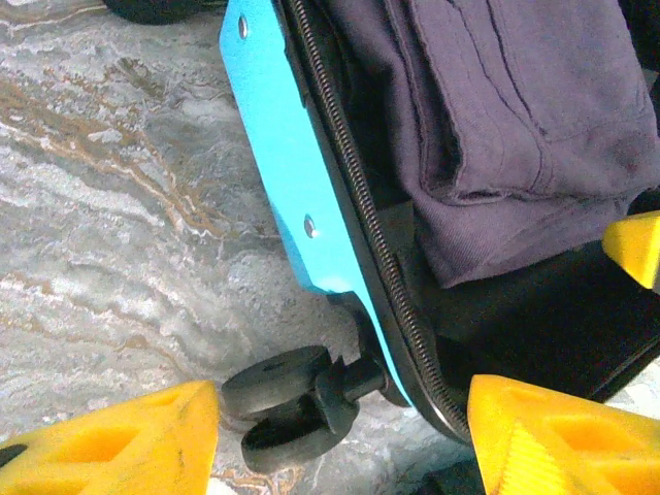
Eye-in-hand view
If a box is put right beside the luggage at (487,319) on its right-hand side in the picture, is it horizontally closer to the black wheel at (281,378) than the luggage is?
no
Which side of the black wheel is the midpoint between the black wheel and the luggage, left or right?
right
